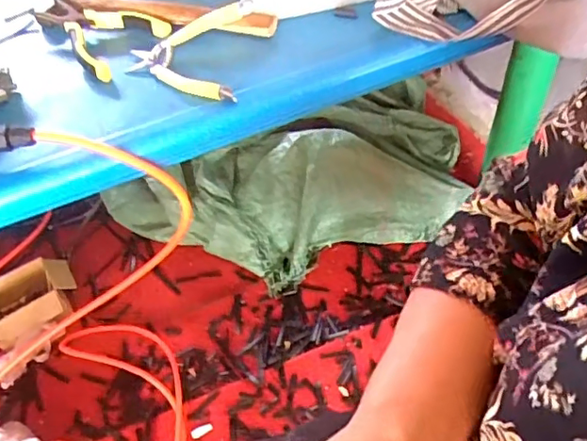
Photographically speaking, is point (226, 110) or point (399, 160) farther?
point (399, 160)

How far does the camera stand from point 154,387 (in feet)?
2.905

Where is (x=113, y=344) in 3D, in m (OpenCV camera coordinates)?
(-0.309, 0.212, 0.960)

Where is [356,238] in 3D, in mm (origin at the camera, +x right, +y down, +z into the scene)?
(113, 34, 1038)

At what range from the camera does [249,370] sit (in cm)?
91.1

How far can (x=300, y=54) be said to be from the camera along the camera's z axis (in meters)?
0.585

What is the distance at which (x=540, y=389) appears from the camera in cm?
20.3

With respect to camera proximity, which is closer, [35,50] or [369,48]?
[369,48]

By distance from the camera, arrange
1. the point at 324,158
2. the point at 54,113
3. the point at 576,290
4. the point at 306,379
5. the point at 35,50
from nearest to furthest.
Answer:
1. the point at 576,290
2. the point at 54,113
3. the point at 35,50
4. the point at 306,379
5. the point at 324,158

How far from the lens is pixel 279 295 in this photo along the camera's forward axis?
100.5 centimetres

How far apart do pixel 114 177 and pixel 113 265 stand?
63.8 cm

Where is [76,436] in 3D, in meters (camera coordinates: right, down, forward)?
(-0.334, 0.333, 0.859)

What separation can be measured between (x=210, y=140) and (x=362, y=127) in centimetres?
50.4

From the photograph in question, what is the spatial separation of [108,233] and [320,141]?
18.31 inches

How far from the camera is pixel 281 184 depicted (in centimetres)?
102.9

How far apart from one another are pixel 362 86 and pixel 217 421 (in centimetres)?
55.2

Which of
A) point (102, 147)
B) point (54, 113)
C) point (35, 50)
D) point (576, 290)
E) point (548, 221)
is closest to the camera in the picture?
point (576, 290)

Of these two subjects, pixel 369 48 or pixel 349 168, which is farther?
pixel 349 168

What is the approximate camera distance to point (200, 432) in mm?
845

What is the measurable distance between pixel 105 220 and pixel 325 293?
0.466 meters

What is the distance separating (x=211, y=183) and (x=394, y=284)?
1.222 feet

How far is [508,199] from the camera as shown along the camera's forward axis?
30.1cm

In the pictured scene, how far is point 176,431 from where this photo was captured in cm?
84.6
